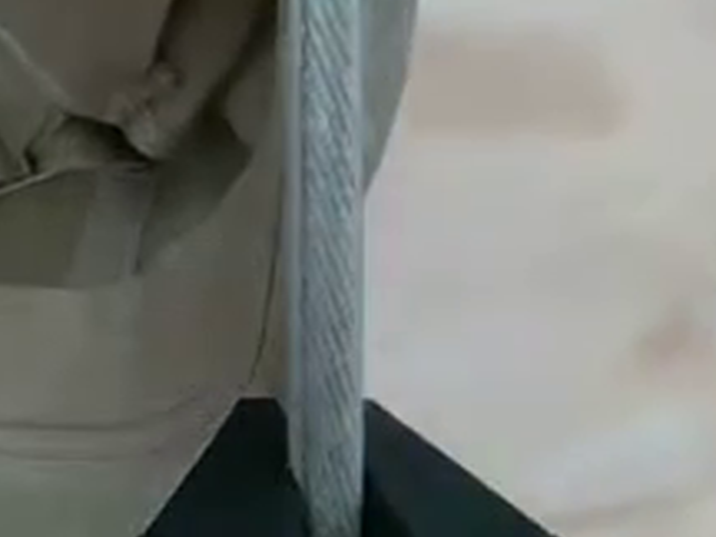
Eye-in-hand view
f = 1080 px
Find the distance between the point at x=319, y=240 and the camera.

About 8.9 cm.

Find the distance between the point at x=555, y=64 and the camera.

About 43.3 cm.

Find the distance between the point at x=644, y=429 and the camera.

About 38.9 cm.

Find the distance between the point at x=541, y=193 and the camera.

About 40.6 cm.

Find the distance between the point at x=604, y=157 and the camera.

About 42.7 cm.

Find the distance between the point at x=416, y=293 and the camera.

About 36.6 cm.

